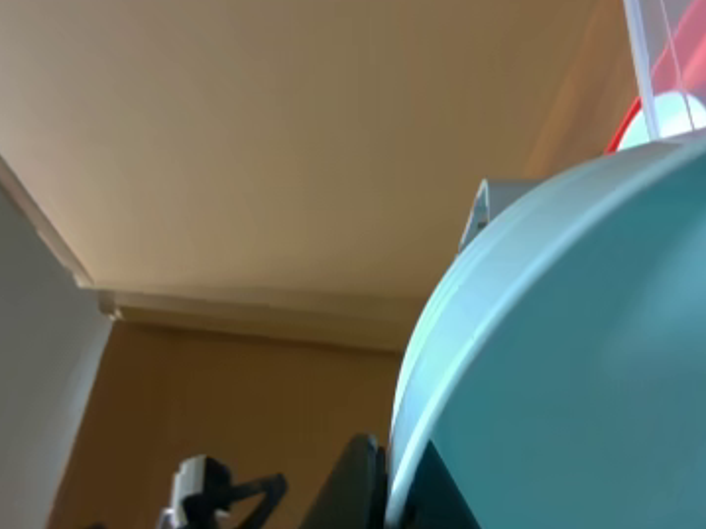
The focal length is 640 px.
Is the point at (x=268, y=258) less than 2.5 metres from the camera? Yes.
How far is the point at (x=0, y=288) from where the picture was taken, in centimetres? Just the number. 249.4
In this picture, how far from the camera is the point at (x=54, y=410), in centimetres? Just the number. 243.8
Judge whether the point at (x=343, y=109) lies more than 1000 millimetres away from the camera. No.
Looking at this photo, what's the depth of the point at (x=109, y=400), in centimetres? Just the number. 160.0
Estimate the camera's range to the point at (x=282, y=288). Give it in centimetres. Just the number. 129.0
